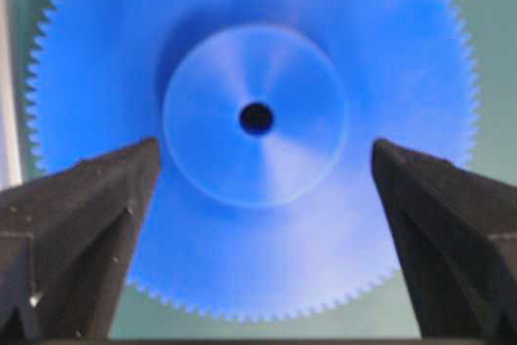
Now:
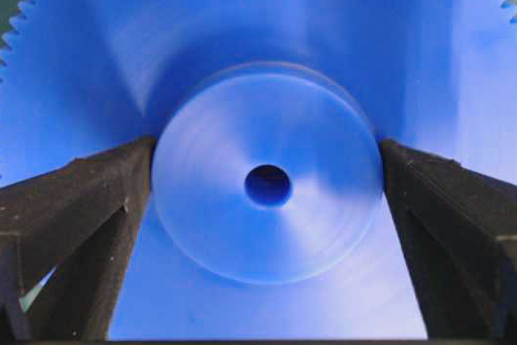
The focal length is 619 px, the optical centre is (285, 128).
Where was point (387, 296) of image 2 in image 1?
[353, 227]
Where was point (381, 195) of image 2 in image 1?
[347, 130]
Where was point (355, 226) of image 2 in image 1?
[325, 156]
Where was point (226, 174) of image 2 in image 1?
[223, 107]
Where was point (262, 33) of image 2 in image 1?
[254, 0]
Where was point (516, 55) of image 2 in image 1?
[446, 22]
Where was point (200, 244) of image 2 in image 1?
[200, 170]
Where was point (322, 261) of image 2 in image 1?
[299, 186]
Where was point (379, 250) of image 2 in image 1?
[345, 184]
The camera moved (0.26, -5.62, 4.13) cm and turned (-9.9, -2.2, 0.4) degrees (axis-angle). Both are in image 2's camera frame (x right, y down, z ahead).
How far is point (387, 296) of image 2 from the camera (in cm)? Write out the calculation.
In image 1: (353, 227)
Lens distortion: small
Corrected for the turn = (353, 227) rotated by (9.9, 2.2, -0.4) degrees = (377, 119)
Disparity in y = 119 - 296 = -177 px
Pixels from centre = 119 - 128 = -9 px
Depth = (focal length * move down - pixels from centre * move ahead) / disparity = (619 * (-5.62) - (-9) * 4.13) / (-177) = (-3478.78 - (-37.17)) / (-177) = -3441.61 / (-177) = 19.4 cm
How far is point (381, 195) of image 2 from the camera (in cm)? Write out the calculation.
In image 1: (347, 130)
Lens distortion: small
Corrected for the turn = (347, 130) rotated by (9.9, 2.2, -0.4) degrees = (372, 21)
Disparity in y = 21 - 195 = -174 px
Pixels from centre = 21 - 128 = -107 px
Depth = (focal length * move down - pixels from centre * move ahead) / disparity = (619 * (-5.62) - (-107) * 4.13) / (-174) = (-3478.78 - (-441.91)) / (-174) = -3036.87 / (-174) = 17.5 cm
